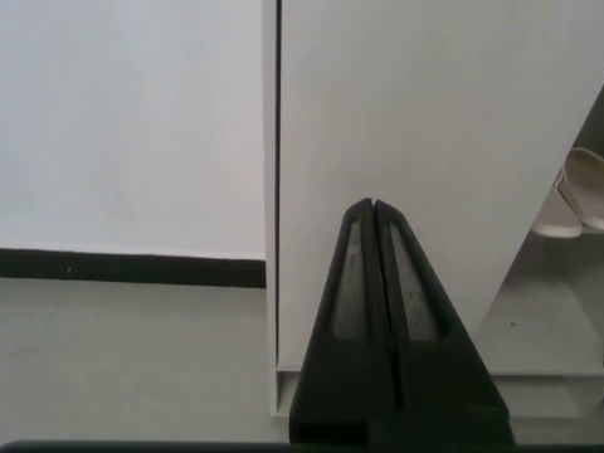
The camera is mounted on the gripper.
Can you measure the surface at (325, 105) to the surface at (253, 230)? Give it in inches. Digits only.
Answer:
16.3
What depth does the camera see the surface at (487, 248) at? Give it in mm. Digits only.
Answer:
347
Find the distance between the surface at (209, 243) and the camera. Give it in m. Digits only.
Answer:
0.679
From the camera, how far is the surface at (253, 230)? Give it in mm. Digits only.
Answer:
659
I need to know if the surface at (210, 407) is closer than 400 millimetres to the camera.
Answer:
no
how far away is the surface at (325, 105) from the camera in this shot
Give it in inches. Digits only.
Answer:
10.4
